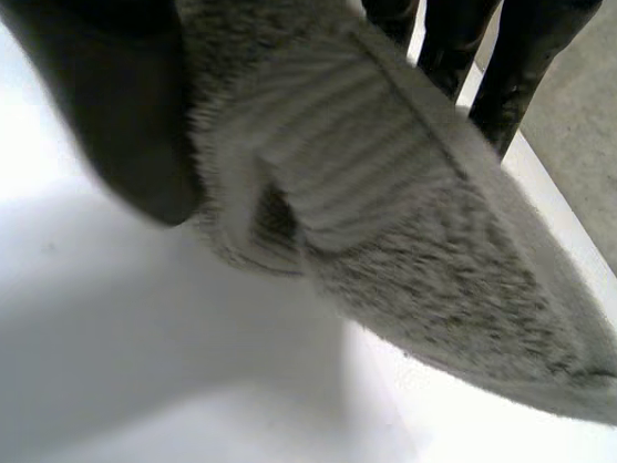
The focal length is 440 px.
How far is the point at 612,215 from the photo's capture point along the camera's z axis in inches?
23.09

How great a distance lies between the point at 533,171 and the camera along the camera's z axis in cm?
60.8

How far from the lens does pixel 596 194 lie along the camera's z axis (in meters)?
0.597

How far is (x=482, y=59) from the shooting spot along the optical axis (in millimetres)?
681

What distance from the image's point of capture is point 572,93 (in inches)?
23.89

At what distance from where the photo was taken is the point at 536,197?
568 millimetres

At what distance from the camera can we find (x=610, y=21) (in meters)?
0.567

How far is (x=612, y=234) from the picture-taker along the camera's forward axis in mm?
588

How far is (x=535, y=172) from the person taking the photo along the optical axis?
61.1 cm
